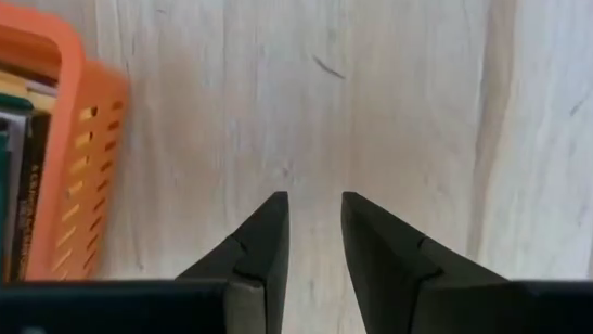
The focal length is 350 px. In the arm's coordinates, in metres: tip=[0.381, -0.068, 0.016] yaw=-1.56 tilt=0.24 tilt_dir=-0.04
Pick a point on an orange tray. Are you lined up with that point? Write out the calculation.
Orange tray: at (73, 161)
Where the gripper would land: (307, 185)
Error right in the image ≈ -0.065 m
Error up in the image ≈ 0.016 m
Image right, in the arm's axes = (cos(yaw), sin(yaw)) = (cos(-1.56), sin(-1.56)) = (0.011, -1.000)
Image up, in the arm's axes = (-sin(yaw), cos(yaw)) = (1.000, 0.011)
Move = error right × image right + error up × image up = -0.065 × (0.011, -1.000) + 0.016 × (1.000, 0.011) = (0.015, 0.065) m
Target = tip + move = (0.381, -0.068) + (0.015, 0.065) = (0.396, -0.003) m
Distance to move = √(0.015² + 0.065²) = 0.067 m
Lined up (within 0.02 m)? 0.067 ≥ 0.02, so no
